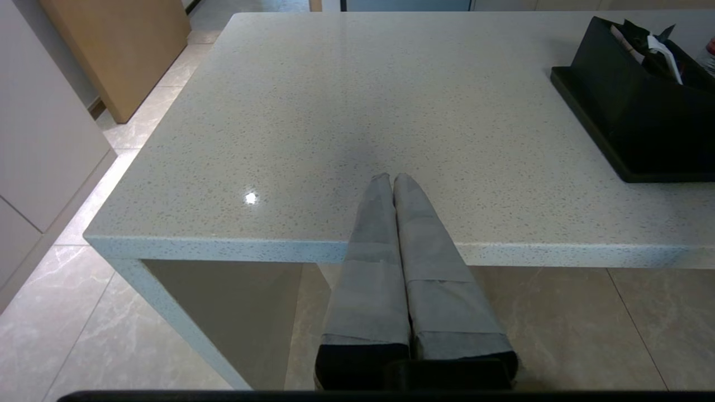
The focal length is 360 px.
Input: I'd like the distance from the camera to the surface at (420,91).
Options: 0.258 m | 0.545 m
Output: 0.545 m
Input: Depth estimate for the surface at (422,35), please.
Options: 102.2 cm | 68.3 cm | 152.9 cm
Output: 68.3 cm
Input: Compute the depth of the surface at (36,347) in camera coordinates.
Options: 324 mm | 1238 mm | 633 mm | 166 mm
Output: 1238 mm
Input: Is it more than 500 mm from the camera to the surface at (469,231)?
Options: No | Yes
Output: No
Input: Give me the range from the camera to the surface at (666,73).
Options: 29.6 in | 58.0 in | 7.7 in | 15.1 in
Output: 15.1 in
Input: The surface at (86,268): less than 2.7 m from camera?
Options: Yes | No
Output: Yes
